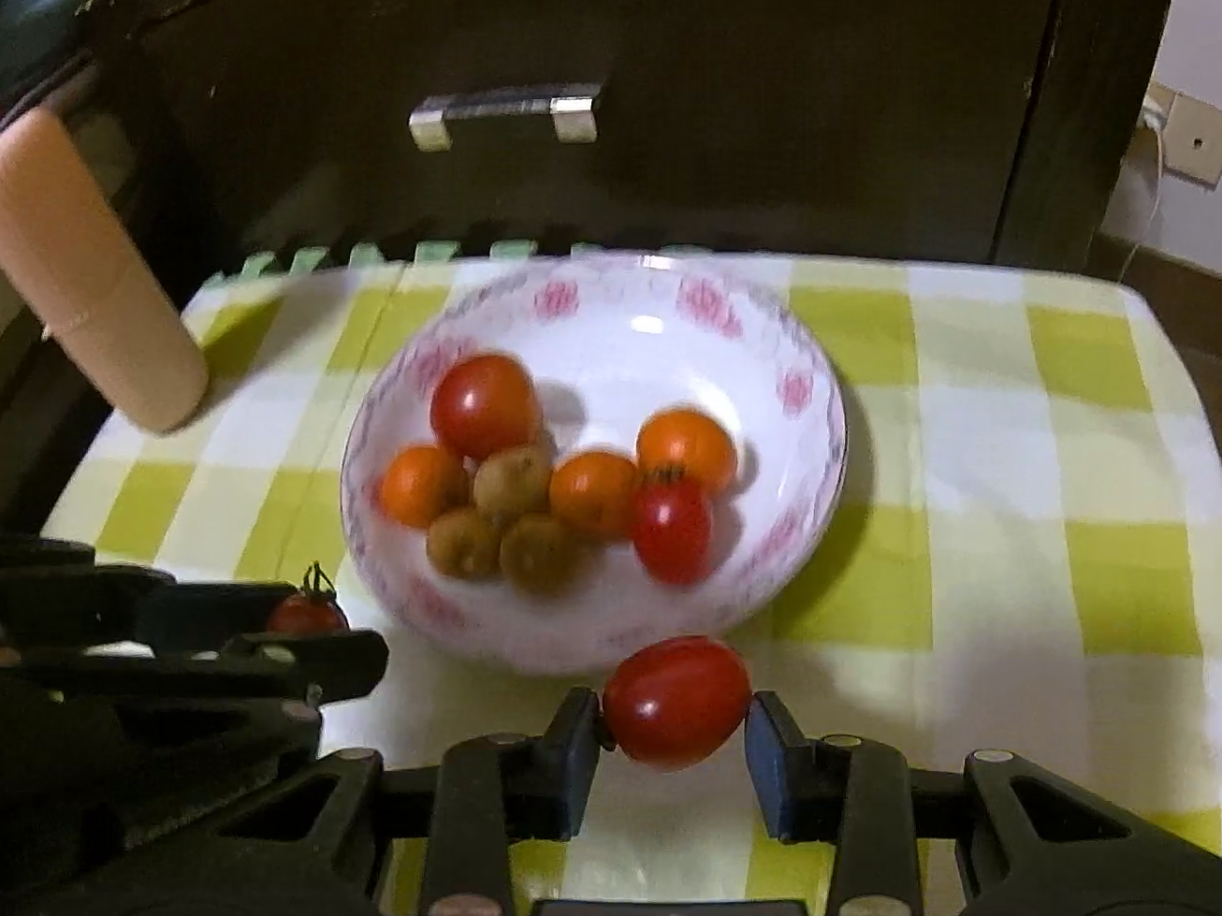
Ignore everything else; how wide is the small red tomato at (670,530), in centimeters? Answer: 2.5 cm.
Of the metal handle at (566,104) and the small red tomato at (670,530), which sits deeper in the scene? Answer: The metal handle.
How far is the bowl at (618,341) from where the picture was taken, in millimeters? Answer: 284 mm.
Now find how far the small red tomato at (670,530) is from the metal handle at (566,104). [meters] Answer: 0.189 m.
